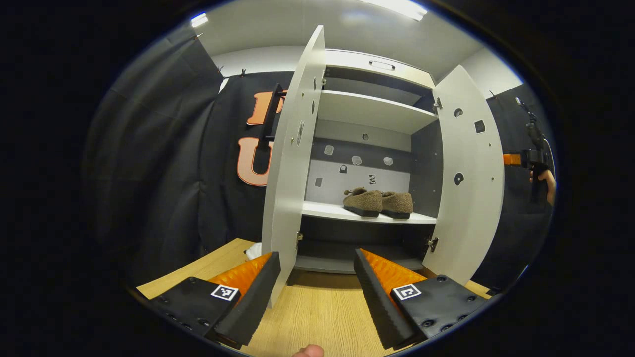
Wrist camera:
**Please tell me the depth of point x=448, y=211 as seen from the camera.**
About 35.3 cm.

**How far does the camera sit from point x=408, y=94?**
57.7 cm, roughly.

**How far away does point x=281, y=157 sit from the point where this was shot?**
19.4 cm from the camera.

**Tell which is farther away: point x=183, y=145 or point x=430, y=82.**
Point x=183, y=145 is more distant.

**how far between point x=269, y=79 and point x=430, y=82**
Best guess: 108.3 cm.

